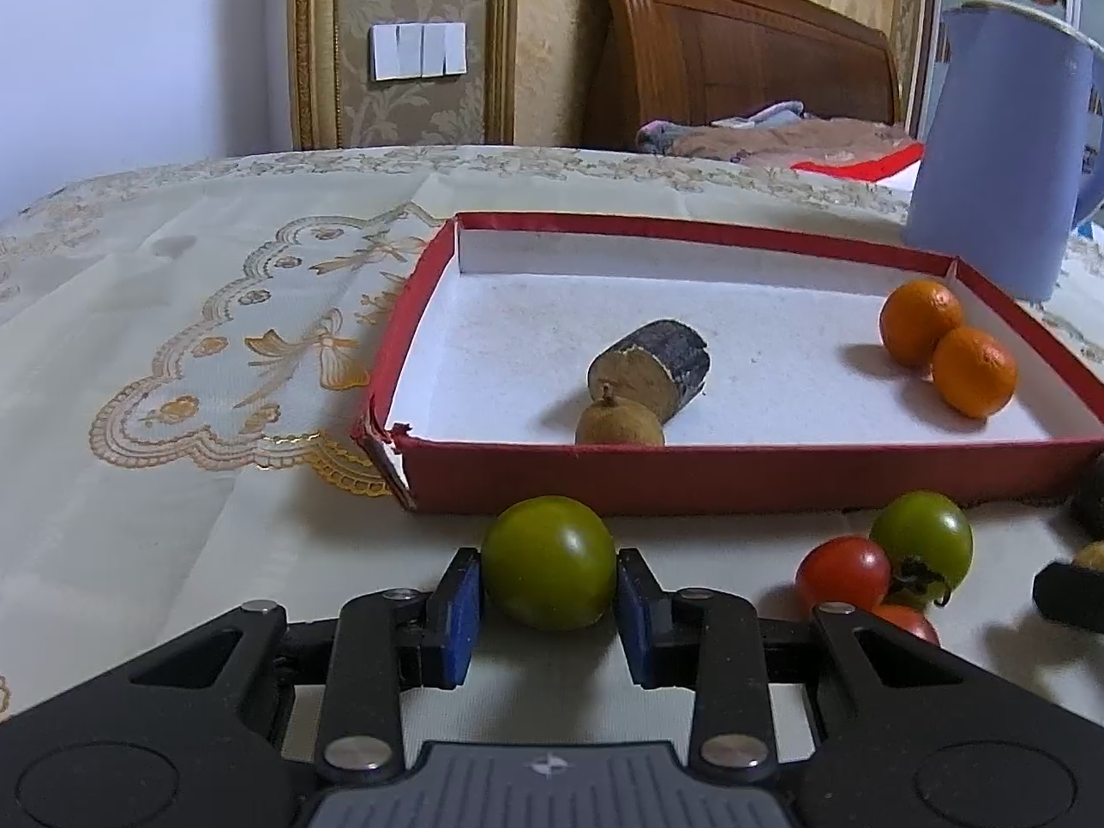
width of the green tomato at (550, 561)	3.1 cm
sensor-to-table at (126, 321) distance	29.8 cm
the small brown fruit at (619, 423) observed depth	20.0 cm
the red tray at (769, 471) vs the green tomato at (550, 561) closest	The green tomato
